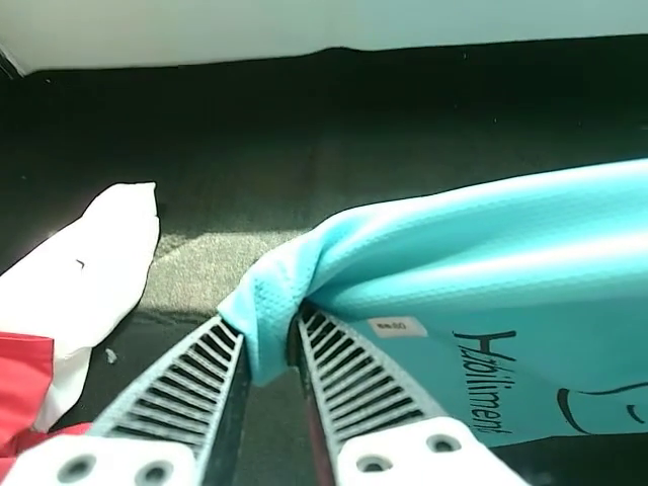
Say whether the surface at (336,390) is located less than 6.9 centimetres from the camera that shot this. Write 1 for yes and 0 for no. 0
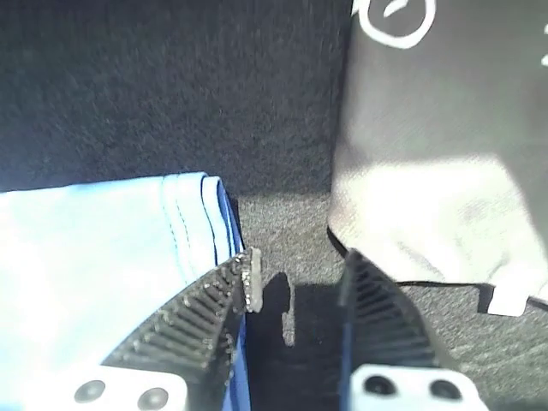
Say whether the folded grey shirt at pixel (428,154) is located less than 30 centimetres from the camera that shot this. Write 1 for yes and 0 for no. 1
